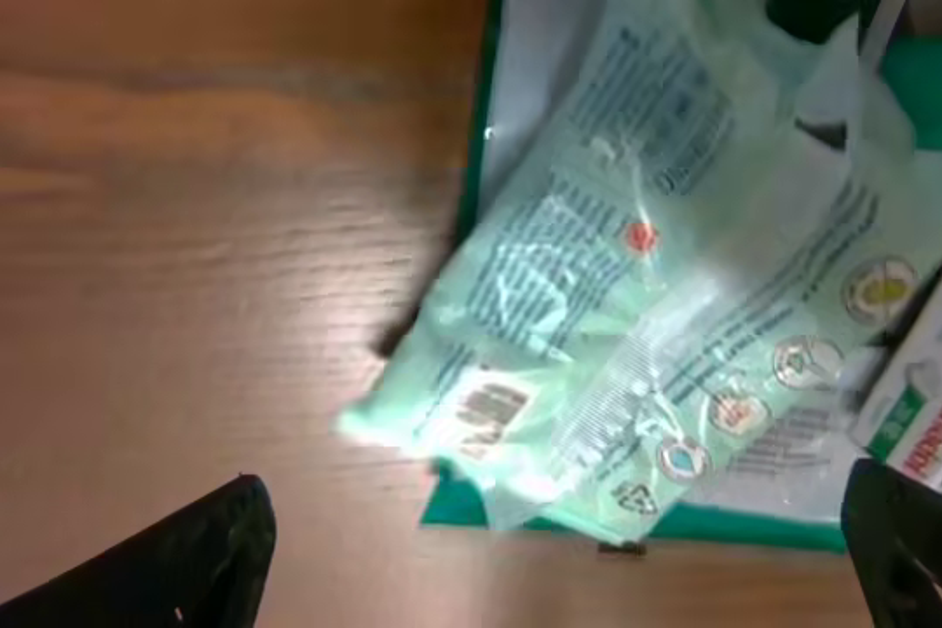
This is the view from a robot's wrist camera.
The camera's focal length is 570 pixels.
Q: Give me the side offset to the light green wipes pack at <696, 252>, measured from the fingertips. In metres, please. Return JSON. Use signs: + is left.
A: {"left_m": -0.028}
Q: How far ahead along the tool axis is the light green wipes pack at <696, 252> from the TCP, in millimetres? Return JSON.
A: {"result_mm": 28}
